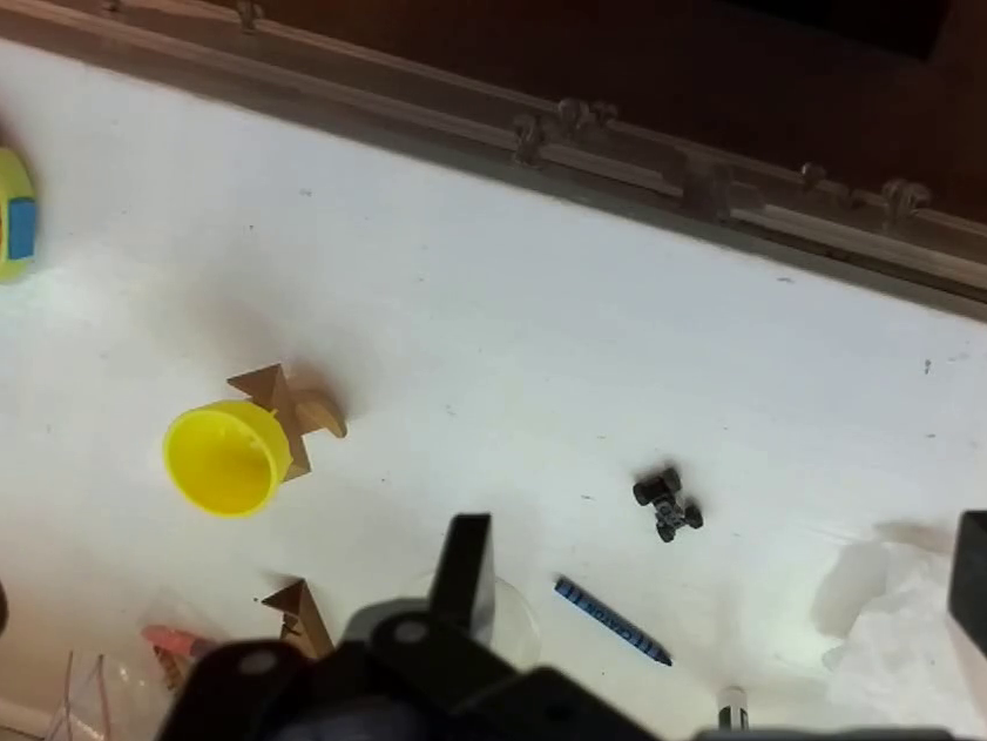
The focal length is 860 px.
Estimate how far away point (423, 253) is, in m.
0.45
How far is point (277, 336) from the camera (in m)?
0.48
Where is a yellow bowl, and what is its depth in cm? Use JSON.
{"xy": [224, 438], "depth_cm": 44.4}
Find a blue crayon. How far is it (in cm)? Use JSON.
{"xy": [574, 594], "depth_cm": 50.8}
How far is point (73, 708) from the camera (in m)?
0.59
